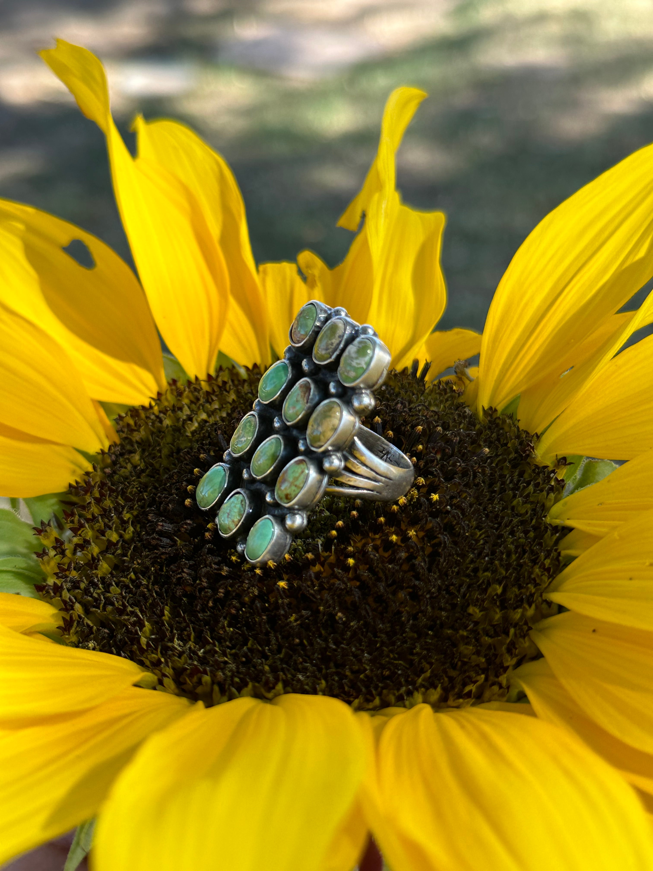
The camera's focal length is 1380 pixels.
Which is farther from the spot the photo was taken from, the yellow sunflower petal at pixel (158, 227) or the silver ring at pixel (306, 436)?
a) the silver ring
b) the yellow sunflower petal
b
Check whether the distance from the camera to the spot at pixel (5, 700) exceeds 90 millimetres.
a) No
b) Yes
b
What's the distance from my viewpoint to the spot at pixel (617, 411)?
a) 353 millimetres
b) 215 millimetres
b
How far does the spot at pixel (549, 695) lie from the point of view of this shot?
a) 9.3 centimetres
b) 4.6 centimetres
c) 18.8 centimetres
c
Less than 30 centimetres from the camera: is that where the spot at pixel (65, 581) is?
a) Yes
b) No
a
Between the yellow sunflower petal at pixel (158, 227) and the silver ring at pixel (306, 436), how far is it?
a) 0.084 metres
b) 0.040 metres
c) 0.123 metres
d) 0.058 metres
d
